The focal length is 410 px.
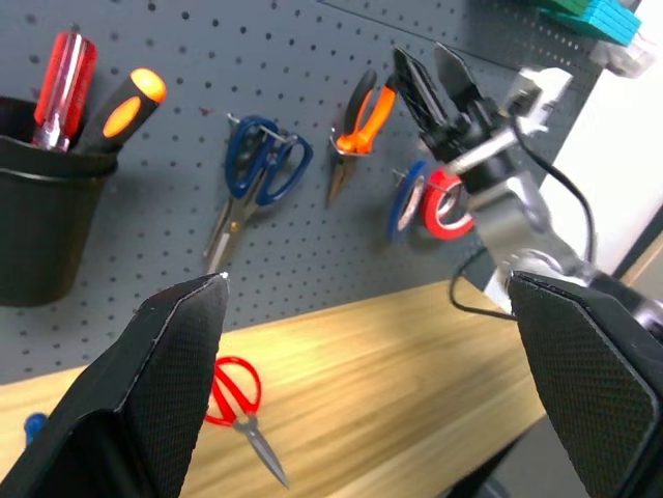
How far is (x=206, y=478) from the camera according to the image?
0.37 metres

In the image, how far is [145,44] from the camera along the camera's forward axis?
29.4 cm

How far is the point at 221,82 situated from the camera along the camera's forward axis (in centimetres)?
34.2

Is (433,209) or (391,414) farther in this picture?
(433,209)

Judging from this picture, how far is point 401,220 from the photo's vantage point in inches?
22.52

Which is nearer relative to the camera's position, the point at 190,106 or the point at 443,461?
the point at 190,106

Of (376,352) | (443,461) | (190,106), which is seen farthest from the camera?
(376,352)

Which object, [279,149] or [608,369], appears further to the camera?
[279,149]

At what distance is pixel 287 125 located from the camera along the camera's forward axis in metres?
0.40

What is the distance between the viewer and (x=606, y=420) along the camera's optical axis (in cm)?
6.7

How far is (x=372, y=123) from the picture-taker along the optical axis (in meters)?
0.42

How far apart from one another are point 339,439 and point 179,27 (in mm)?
416

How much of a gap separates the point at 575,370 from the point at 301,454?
1.296 ft

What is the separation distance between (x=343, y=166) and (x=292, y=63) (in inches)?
4.93

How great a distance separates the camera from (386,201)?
0.55 m

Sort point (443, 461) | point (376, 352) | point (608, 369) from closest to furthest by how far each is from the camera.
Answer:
1. point (608, 369)
2. point (443, 461)
3. point (376, 352)

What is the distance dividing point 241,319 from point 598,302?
48.4cm

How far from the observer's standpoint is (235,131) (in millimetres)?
364

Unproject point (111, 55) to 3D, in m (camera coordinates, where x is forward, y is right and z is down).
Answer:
(0.287, -0.154, -0.140)

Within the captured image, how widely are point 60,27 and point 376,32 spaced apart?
0.27 m

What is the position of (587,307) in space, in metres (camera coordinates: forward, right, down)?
(0.075, 0.049, 0.010)

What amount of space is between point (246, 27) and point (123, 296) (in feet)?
0.91

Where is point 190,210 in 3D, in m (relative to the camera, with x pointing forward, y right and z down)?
(0.390, -0.132, -0.041)
